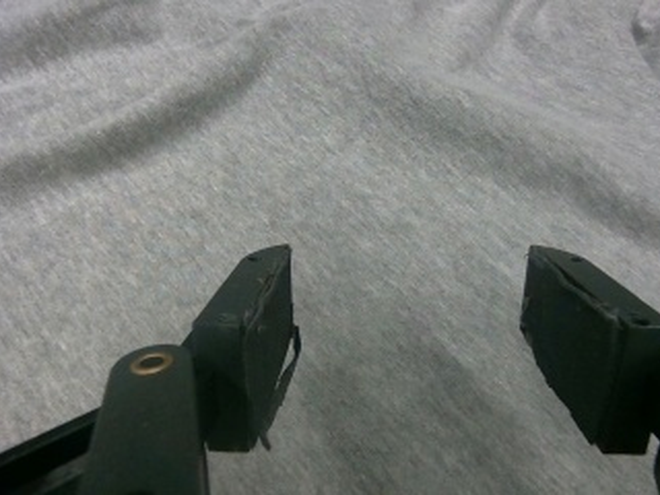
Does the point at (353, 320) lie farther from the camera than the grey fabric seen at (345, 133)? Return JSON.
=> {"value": false}
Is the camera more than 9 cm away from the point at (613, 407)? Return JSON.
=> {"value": false}
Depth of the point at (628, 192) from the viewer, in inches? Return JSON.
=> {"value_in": 5.5}
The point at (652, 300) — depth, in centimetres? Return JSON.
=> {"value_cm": 13.0}
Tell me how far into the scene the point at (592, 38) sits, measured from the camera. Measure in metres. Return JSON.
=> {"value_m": 0.191}
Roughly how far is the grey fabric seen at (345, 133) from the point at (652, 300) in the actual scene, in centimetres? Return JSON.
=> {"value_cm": 11.4}
